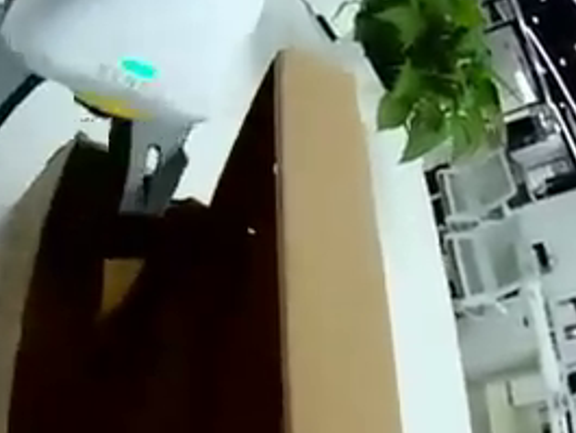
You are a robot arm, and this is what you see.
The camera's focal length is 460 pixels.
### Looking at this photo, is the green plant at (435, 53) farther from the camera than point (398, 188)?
no

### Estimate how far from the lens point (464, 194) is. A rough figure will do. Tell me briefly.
About 3165 millimetres.

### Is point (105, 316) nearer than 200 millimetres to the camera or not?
no

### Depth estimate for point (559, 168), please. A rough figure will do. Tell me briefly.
5095 millimetres or so.

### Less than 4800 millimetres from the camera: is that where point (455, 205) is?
yes

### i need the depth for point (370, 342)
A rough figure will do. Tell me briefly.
Close to 131 millimetres.

